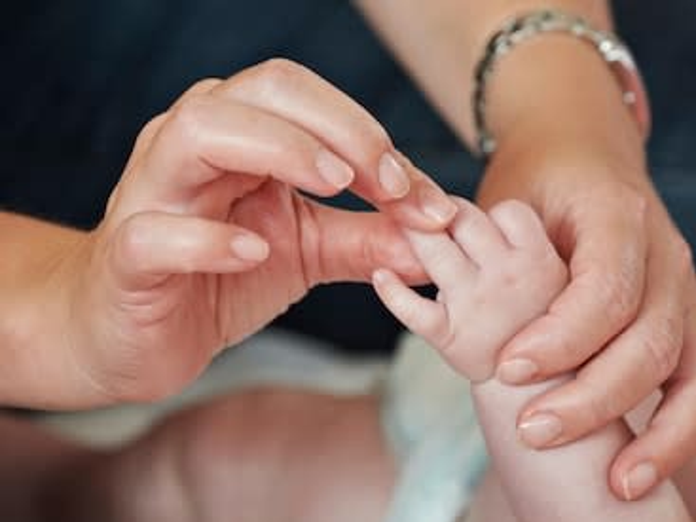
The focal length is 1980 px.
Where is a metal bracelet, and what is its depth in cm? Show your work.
Location: (564, 27)
Edge pixels: (475, 69), (634, 63)
Size in the image = sqrt((634 - 475)^2 + (69 - 63)^2) = 159 px
Actual size: about 5.8 cm
Depth = focal length * actual size / size in the image = 1980 * 5.8 / 159 = 72.2 cm
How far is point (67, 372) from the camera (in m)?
0.569
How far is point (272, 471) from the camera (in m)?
0.758
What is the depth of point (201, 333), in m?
0.567
